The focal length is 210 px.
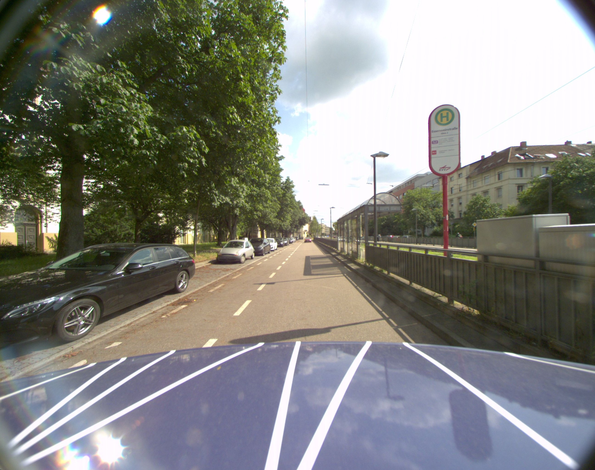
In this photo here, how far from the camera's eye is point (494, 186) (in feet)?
144

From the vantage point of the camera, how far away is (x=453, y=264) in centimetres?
352

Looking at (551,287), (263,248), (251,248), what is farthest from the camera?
(263,248)

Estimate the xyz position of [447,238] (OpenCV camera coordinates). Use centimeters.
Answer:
(287, 2, 401)

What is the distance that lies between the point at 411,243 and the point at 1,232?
139 feet

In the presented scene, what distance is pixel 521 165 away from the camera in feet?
134

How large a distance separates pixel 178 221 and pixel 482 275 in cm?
2826

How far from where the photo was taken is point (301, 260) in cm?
1496

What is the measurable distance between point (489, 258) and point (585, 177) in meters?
28.5

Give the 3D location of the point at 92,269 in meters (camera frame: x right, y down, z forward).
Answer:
(-5.04, 0.78, 5.11)

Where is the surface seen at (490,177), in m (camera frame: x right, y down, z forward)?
(41.55, -12.93, 45.32)

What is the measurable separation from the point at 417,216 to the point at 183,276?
45933 mm

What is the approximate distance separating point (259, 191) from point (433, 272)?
58.5ft

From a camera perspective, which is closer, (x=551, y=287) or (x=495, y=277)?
(x=551, y=287)

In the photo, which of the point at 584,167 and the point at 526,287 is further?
the point at 584,167

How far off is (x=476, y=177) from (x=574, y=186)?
35.3 m

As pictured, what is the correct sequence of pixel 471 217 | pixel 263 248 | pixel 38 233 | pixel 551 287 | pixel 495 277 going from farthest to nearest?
pixel 471 217 → pixel 38 233 → pixel 263 248 → pixel 495 277 → pixel 551 287

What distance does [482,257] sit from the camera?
299 cm

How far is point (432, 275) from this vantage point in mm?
4115

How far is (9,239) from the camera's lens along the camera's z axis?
18468 mm

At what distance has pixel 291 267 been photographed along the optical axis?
11340 millimetres

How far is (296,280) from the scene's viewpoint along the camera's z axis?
8.08 meters

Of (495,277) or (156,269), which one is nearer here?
(495,277)
